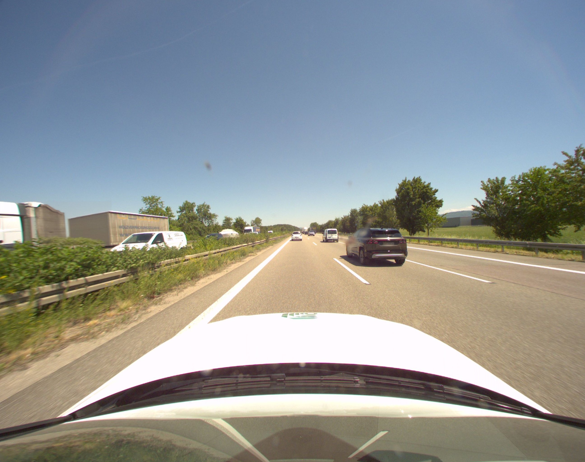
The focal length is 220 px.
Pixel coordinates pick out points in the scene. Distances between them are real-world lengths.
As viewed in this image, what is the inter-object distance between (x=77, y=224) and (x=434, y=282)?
864 inches

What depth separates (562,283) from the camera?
5990 millimetres

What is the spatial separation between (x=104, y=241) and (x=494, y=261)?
26.0 meters

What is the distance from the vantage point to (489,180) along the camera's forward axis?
66.4 ft

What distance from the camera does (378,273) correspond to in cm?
765

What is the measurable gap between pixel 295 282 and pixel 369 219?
50.3 metres

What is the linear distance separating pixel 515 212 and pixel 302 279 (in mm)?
21407

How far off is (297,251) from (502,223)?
60.6ft

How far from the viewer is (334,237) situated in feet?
91.4

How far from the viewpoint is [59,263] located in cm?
369

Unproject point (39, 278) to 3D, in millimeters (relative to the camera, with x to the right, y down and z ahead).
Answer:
(-3903, 732, 3328)

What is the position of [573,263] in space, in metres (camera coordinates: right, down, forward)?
(11.70, 1.41, 9.26)

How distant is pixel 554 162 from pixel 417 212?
18391 millimetres

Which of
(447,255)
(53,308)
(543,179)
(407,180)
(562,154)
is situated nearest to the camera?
(53,308)

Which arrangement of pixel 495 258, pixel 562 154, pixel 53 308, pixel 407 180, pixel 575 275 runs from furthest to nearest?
pixel 407 180
pixel 562 154
pixel 495 258
pixel 575 275
pixel 53 308

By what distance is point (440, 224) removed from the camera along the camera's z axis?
32.9 m

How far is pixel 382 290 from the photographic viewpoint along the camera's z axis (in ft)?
18.1

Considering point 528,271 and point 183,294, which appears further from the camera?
point 528,271

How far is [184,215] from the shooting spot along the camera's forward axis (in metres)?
53.3

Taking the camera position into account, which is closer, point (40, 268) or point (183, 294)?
point (40, 268)

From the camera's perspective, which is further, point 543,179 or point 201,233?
point 201,233

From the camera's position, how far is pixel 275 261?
36.9 feet

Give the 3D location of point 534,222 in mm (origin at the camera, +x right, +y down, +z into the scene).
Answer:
(18514, -566, 17028)
